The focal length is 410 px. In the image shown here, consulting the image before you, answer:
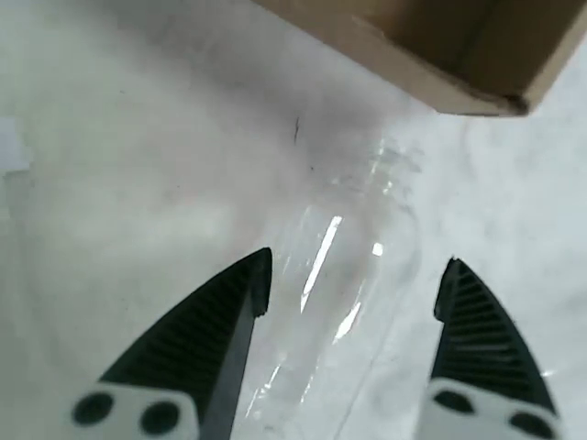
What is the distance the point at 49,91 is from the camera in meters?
0.140

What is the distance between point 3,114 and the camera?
14.2cm

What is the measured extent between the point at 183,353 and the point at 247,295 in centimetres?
2.9

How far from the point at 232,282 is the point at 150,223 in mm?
48

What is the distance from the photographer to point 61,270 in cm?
15.2

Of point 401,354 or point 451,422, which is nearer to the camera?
point 451,422

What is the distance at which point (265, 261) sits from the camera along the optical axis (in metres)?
0.132

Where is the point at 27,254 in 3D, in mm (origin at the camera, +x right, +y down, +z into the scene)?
(-101, 12, 151)

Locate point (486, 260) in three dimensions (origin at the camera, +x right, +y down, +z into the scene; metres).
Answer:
(0.067, 0.015, 0.151)

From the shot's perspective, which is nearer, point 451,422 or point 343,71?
point 451,422

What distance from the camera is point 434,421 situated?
0.071 m

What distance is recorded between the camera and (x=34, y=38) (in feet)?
0.449

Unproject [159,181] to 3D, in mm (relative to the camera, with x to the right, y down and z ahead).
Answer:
(-50, -13, 146)

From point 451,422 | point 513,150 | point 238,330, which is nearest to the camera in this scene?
point 451,422

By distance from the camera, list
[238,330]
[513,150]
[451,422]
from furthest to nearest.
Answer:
[513,150], [238,330], [451,422]

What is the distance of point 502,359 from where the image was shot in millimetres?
88

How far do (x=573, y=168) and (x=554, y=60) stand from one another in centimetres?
7.9

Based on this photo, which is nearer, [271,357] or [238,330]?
[238,330]

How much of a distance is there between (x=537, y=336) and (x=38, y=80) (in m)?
0.200

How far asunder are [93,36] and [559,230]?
17.4 centimetres

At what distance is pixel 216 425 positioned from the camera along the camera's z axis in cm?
8.4

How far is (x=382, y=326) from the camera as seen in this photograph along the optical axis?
6.14 inches

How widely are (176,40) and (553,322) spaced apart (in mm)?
168
